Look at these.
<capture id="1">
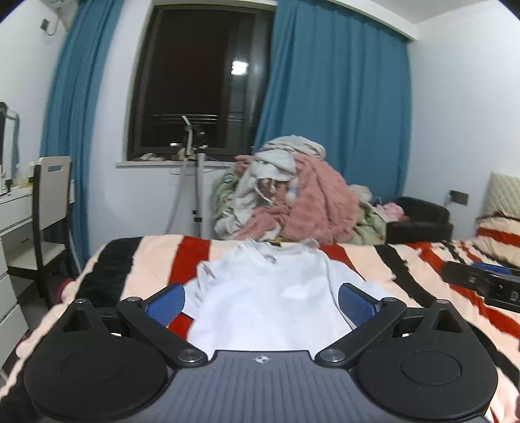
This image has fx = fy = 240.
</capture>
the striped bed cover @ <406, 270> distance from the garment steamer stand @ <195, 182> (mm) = 1190
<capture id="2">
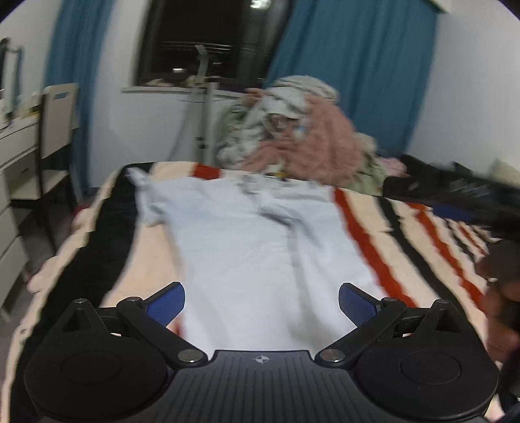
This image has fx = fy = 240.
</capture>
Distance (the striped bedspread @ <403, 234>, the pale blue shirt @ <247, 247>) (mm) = 541
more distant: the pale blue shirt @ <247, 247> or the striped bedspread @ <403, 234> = striped bedspread
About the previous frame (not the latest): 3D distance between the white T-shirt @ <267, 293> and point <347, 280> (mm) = 220
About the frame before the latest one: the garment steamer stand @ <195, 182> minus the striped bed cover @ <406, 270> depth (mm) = 736
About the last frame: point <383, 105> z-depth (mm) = 1646
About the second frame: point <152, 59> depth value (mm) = 1323
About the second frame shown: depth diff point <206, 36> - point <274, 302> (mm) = 973
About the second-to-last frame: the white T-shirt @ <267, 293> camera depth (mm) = 470
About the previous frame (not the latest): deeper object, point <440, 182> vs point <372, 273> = point <440, 182>
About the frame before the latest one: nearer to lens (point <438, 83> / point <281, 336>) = point <281, 336>
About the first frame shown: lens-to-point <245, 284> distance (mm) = 495
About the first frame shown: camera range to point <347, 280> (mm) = 562
